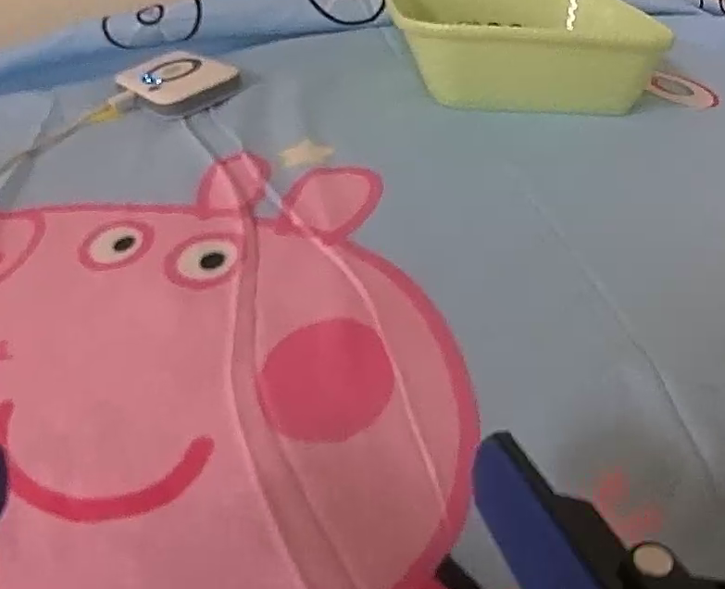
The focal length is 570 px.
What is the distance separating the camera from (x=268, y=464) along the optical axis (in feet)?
0.495

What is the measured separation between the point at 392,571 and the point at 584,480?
5.9 cm

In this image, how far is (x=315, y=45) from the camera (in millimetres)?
399

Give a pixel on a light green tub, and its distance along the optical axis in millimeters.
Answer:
(525, 59), 284 millimeters

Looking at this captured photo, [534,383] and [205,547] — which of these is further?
[534,383]

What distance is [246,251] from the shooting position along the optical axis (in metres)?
0.218

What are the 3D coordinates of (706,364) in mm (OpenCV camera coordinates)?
(122, 23, 173)

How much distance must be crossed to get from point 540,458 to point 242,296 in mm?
115

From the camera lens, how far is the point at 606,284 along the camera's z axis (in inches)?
7.98

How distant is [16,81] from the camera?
37.4cm

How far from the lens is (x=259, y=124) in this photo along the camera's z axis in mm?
303

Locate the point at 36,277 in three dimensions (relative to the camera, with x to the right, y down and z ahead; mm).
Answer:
(-135, -7, 212)

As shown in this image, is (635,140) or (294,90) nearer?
(635,140)

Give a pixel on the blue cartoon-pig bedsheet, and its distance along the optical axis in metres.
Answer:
(553, 257), 0.214 metres

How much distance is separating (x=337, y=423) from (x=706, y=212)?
0.674 feet

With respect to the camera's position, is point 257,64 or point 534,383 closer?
point 534,383

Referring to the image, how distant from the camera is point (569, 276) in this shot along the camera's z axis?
0.678ft

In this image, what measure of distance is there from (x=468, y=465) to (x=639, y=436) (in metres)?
0.055

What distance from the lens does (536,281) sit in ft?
0.671
